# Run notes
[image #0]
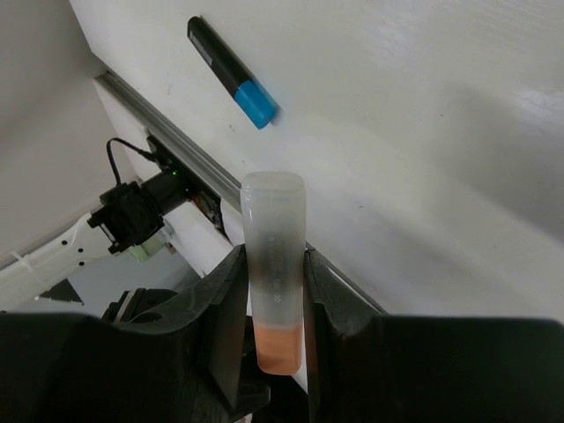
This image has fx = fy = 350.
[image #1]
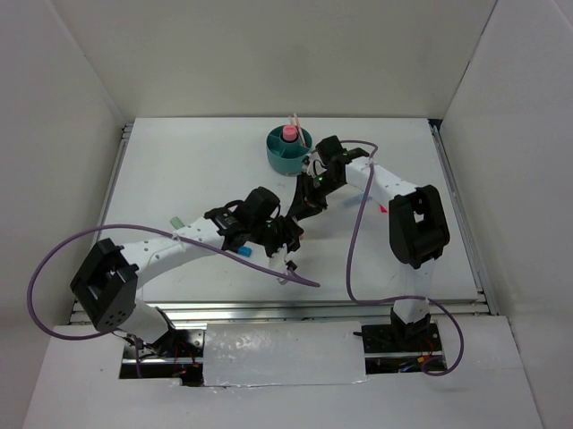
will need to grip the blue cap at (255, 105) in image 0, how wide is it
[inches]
About 0.8 inches
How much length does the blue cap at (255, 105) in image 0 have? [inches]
About 1.4 inches
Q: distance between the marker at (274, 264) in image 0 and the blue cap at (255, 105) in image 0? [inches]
About 6.8 inches
